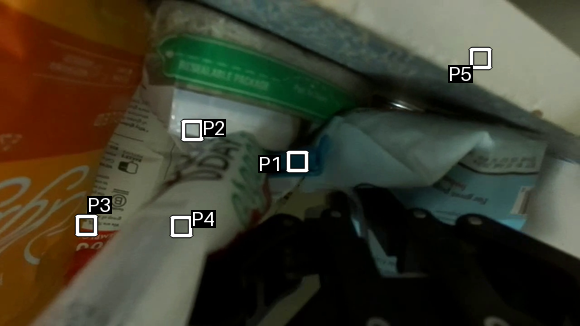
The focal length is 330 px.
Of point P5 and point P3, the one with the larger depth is point P3.
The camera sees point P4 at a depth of 9 cm.
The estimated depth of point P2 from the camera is 12 cm.
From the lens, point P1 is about 14 cm away.
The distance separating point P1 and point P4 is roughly 6 cm.
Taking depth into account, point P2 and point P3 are 12 cm apart.
